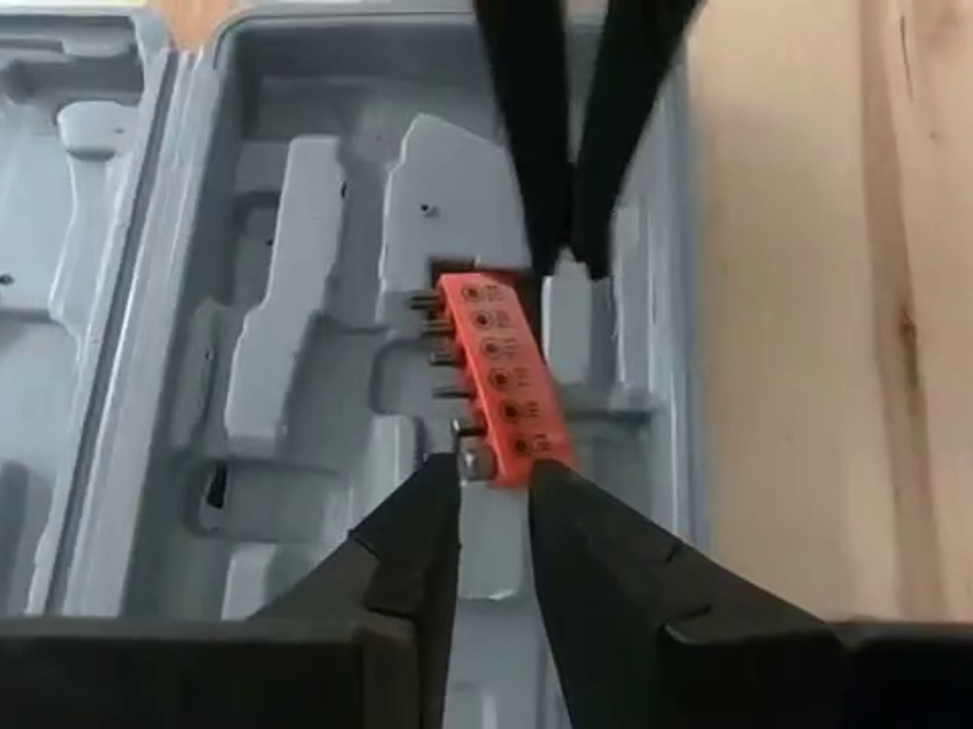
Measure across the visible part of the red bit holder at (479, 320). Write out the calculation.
Real size: about 2.1 cm
Opposite edges: (447, 392), (544, 361)
Size in pixels = sqrt((544 - 447)^2 + (392 - 361)^2) = 102 px
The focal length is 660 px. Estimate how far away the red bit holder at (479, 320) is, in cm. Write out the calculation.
Depth = focal length * real size / size in pixels = 660 * 2.1 / 102 = 13.6 cm
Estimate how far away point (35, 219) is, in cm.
16.7
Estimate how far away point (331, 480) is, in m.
0.139
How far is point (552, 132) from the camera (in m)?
0.097
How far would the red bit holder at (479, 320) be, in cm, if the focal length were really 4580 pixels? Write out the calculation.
Depth = focal length * real size / size in pixels = 4580 * 2.1 / 102 = 94.3 cm
